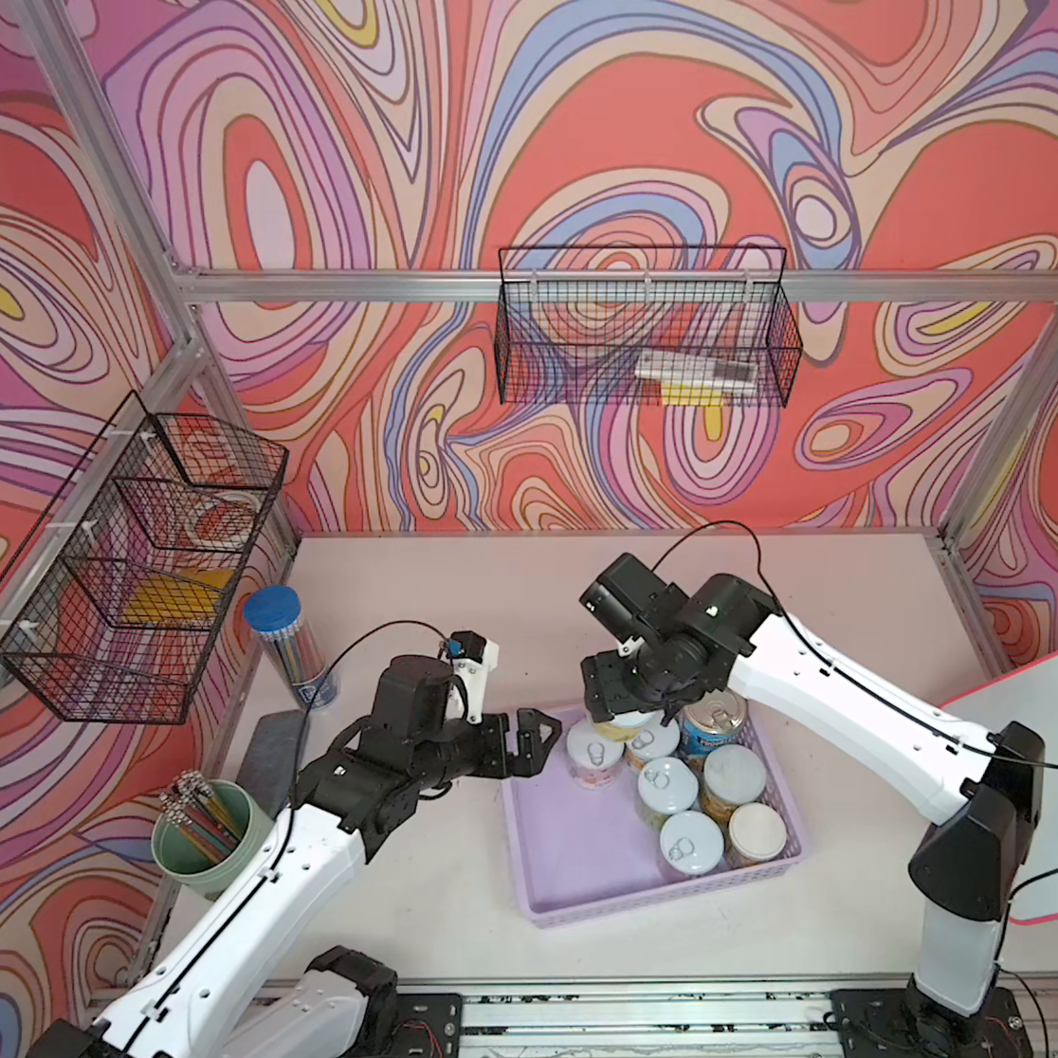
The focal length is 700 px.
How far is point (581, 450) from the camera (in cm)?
114.5
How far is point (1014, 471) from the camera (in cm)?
109.6
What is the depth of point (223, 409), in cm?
103.1
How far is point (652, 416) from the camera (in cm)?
110.0
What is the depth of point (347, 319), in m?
0.964
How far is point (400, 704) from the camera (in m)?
0.588
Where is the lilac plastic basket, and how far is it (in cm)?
(592, 853), 87.4 cm
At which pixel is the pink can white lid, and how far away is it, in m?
(690, 842), 0.827 m
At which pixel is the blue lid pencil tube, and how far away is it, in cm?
(276, 612), 86.7 cm
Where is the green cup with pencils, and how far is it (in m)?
(191, 801), 0.740 m
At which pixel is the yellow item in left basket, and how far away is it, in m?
(191, 597), 0.728 m
